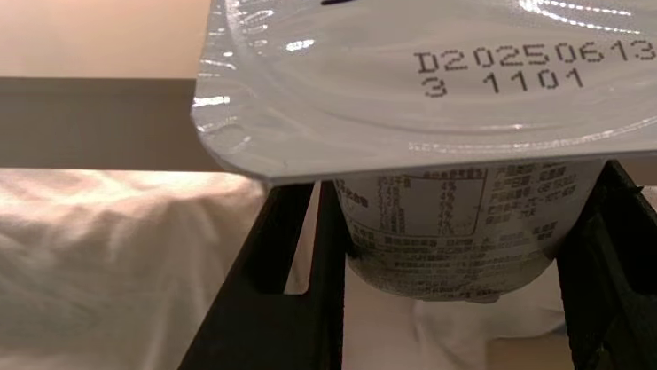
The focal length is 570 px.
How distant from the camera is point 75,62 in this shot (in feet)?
1.506

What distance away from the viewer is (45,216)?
0.797 meters

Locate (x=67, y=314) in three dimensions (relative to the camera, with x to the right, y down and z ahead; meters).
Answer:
(-0.343, 0.171, 0.827)

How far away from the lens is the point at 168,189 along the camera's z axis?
74.7cm

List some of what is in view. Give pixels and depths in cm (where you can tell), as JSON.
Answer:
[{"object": "counter", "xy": [3, 114], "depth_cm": 48.0}, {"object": "cup", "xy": [483, 5]}]

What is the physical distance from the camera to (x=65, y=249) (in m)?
0.788

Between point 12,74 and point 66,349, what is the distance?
50.4 centimetres

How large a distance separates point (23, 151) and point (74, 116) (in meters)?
0.070

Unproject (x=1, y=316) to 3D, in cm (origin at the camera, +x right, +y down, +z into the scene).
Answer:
(-43.8, 17.5, 85.0)

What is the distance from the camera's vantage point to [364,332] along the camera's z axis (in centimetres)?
82.5

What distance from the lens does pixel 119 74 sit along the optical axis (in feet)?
1.452

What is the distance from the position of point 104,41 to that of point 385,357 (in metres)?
0.543

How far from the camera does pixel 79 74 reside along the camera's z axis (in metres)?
0.446

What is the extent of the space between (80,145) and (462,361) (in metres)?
0.540

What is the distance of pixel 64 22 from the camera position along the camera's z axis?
1.657 feet
